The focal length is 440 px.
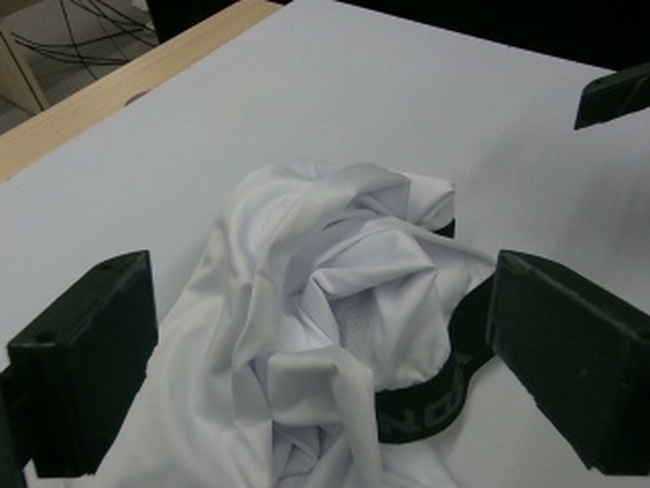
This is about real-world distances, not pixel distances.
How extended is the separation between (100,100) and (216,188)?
0.714ft

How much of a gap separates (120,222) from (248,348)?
198 mm

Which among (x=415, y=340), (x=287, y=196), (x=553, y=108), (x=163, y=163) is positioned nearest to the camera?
(x=415, y=340)

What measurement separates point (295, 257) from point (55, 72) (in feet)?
6.355

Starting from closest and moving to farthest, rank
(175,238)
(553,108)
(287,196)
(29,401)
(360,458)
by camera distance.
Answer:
(29,401)
(360,458)
(287,196)
(175,238)
(553,108)

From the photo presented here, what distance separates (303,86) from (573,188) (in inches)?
9.64

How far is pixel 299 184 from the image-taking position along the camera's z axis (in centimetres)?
20.7

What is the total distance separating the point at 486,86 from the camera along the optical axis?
16.55 inches

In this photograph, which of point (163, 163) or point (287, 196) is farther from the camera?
point (163, 163)

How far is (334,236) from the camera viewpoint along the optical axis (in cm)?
19.4

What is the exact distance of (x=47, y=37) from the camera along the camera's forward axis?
5.959ft

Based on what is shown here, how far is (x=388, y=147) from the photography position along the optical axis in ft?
1.196

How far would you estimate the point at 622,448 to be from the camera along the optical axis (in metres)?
0.072

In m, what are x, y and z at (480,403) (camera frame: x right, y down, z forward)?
(0.079, 0.082, 0.233)

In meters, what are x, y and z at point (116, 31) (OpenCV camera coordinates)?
(-0.908, -0.926, 1.843)

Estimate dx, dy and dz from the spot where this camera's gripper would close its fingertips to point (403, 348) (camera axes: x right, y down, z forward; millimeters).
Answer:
(30, 34, 63)

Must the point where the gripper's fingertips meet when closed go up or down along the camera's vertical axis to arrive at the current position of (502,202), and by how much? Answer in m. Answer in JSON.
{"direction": "up", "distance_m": 0.037}

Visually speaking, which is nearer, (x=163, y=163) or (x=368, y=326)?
(x=368, y=326)

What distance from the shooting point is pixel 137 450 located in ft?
0.551

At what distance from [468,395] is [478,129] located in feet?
0.763

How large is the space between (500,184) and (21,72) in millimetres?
1686

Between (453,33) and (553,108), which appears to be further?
(453,33)

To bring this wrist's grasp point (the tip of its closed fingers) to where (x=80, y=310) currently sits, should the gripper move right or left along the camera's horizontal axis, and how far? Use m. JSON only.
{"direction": "left", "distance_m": 0.041}

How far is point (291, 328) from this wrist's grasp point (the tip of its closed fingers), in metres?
0.077

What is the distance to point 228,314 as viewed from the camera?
0.175 meters

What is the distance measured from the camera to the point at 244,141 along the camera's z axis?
1.209 ft

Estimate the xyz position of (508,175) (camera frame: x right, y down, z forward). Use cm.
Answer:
(13.7, -5.1, 34.3)
